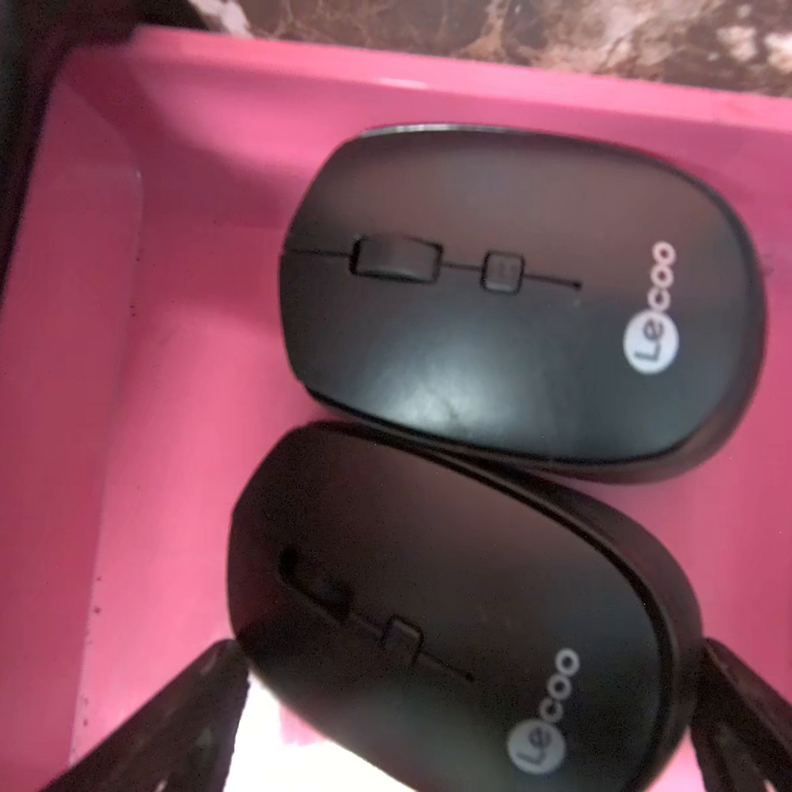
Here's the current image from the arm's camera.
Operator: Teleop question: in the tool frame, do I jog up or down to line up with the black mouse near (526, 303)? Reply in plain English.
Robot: To aim directly at the black mouse near (526, 303), the end effector must shift, in its own frame, up.
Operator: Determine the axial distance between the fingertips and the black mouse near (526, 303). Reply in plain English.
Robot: For the fingertips to be even with the black mouse near (526, 303), the arm must advance 0.6 inches.
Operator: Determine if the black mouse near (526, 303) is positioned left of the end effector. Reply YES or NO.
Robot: NO
